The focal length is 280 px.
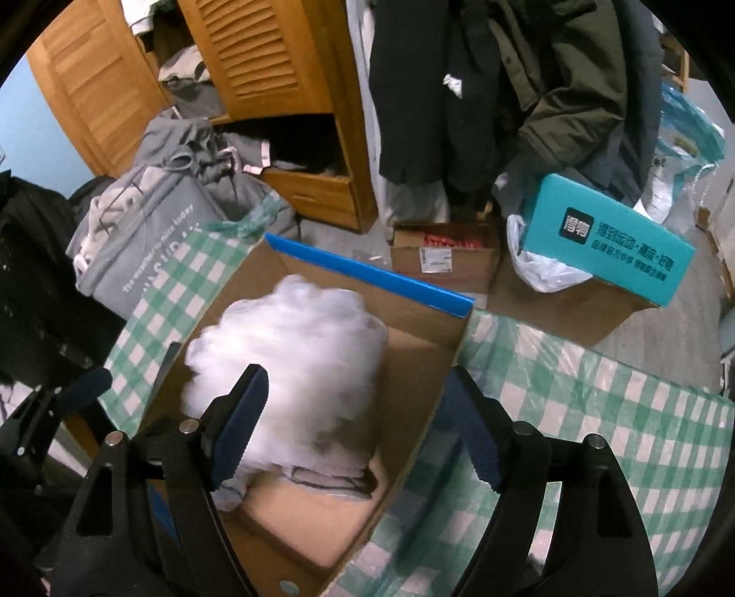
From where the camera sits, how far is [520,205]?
17.18 inches

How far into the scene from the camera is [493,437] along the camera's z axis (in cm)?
6.7

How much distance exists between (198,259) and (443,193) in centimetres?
62.0

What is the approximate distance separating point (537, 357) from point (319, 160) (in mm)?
916

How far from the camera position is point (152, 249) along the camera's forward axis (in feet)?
1.494

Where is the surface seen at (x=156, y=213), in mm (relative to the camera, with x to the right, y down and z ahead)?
(-393, -165, 440)

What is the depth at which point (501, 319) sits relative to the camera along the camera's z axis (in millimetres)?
280

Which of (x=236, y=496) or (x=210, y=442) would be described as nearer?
(x=210, y=442)

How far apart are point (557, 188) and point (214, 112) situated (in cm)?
101.4

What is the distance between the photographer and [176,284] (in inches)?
17.31

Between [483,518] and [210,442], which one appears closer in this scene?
[210,442]

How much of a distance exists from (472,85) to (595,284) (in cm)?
39.1

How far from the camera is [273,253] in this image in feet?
1.007

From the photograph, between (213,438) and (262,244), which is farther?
(262,244)

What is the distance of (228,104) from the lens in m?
0.622

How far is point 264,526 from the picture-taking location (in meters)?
0.223

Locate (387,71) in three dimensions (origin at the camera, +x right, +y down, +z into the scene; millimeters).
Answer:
(49, -359, 345)

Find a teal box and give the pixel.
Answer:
(616,257)
